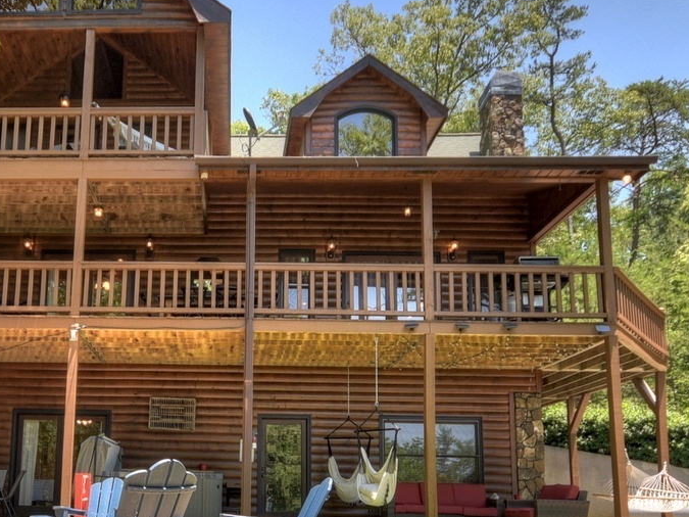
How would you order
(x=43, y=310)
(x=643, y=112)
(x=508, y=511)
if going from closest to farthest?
(x=43, y=310)
(x=508, y=511)
(x=643, y=112)

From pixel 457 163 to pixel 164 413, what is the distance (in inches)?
269

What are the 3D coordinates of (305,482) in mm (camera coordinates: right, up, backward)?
(-793, -4325, -13246)

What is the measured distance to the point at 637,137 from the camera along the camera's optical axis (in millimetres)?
30520

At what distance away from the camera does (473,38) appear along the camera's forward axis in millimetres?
28450

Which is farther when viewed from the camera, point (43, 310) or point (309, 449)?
point (309, 449)

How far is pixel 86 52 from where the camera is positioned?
11718 millimetres

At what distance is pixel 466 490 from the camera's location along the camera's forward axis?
1300 centimetres

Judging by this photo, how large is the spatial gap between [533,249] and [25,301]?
33.0 ft

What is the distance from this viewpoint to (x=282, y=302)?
480 inches

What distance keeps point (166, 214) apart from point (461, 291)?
553 cm

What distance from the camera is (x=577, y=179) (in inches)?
493

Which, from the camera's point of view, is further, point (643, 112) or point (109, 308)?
point (643, 112)

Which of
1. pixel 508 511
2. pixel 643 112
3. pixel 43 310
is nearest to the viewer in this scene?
pixel 43 310

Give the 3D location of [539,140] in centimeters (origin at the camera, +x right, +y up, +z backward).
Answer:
(707, 436, -3065)

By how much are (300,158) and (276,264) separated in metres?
1.69

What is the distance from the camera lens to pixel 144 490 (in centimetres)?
358

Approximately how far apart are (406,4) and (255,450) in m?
20.1

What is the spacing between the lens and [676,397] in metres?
25.5

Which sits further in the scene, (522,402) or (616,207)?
(616,207)

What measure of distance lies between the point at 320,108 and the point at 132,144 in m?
4.34

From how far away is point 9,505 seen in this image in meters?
11.1

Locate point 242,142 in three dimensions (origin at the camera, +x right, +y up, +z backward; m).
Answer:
(-2.72, 2.88, -18.02)
